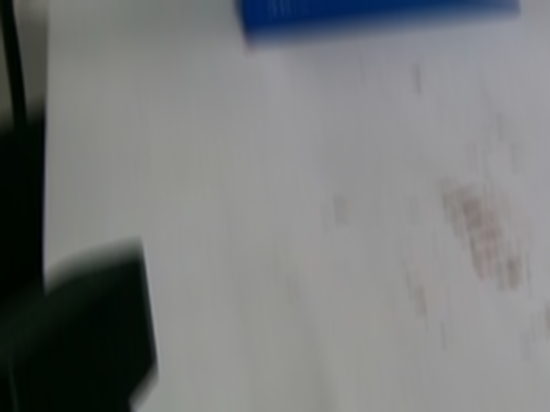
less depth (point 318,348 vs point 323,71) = Point 318,348.
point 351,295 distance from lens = 282 millimetres.
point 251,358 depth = 264 millimetres.
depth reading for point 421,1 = 445 millimetres.
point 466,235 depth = 302 millimetres.
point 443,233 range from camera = 304 millimetres.
